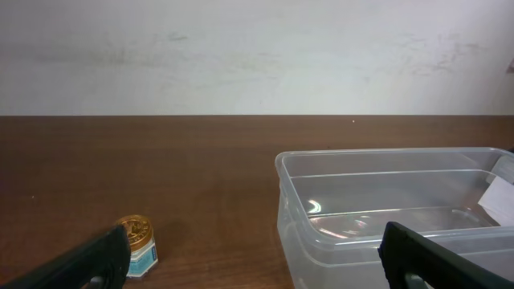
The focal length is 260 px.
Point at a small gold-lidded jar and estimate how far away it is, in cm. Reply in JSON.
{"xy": [136, 223], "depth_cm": 24.9}
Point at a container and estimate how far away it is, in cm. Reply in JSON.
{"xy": [352, 189], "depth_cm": 33.2}
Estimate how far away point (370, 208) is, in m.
0.356
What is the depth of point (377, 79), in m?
0.661
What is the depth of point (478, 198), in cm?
36.6
